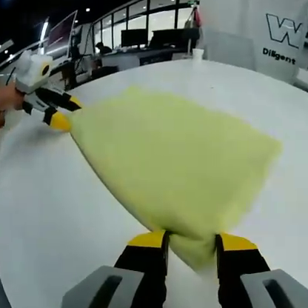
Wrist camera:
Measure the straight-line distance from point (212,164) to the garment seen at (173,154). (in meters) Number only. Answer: 0.045
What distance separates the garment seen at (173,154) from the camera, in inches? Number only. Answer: 7.0
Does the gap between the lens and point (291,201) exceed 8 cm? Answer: yes
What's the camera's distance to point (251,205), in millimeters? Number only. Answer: 120
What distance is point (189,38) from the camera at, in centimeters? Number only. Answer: 196.6
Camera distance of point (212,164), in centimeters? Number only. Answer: 15.9
